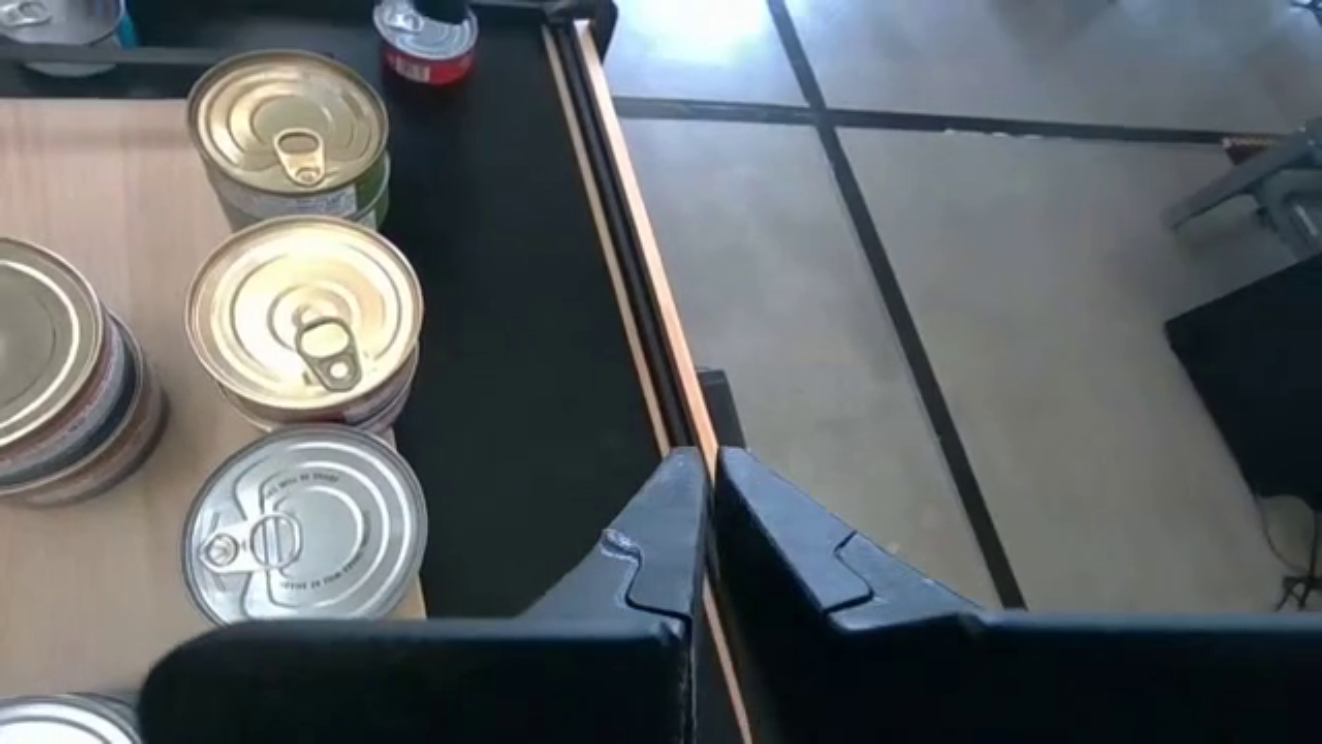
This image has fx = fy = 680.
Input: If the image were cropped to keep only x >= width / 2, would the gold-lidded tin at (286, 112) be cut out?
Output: yes
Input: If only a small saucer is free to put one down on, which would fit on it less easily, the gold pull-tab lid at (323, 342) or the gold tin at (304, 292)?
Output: the gold tin
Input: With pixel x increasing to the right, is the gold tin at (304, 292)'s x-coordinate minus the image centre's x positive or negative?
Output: negative
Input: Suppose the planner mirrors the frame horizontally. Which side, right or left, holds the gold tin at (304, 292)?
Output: right
